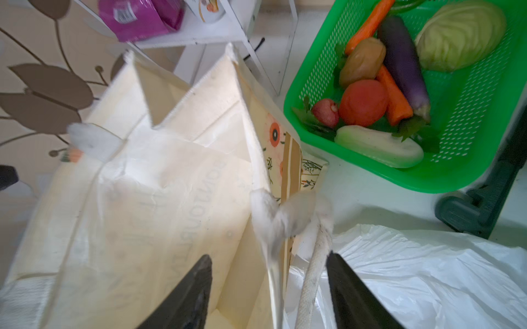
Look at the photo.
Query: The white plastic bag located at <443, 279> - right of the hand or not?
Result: Yes.
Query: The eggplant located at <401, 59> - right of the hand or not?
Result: Yes.
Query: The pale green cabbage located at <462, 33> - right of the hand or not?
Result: Yes.
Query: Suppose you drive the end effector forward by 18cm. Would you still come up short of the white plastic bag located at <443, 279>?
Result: No.
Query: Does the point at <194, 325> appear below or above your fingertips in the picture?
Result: Below.
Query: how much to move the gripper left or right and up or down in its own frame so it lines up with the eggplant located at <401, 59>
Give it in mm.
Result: right: 225 and up: 89
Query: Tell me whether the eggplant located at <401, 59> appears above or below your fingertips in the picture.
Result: Above.
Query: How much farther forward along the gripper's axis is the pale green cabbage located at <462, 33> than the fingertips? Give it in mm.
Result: 234
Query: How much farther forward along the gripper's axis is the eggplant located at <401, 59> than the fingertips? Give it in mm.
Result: 285
